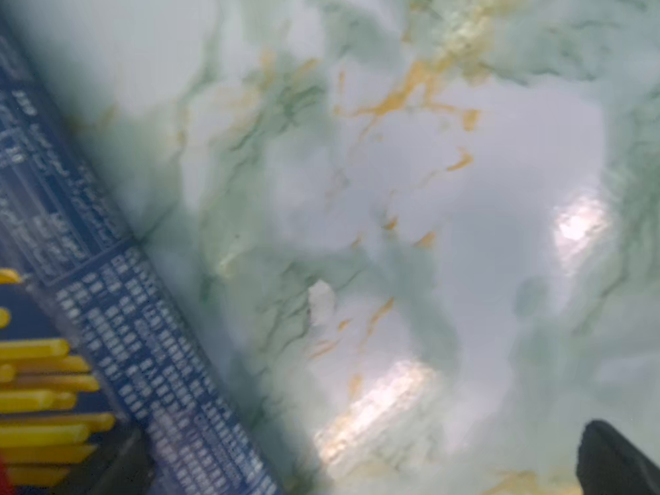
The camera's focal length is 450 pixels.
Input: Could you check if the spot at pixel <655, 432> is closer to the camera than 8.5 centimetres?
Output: no
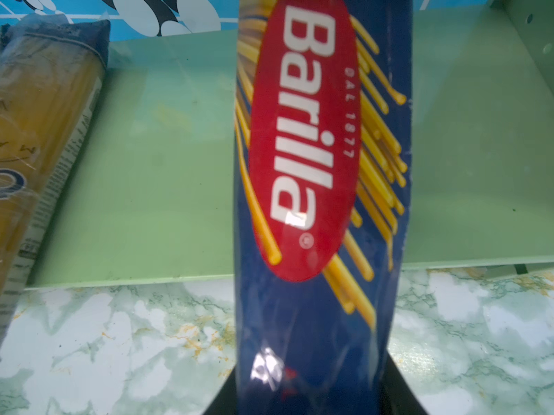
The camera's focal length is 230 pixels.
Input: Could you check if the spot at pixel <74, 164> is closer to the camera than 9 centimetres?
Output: no
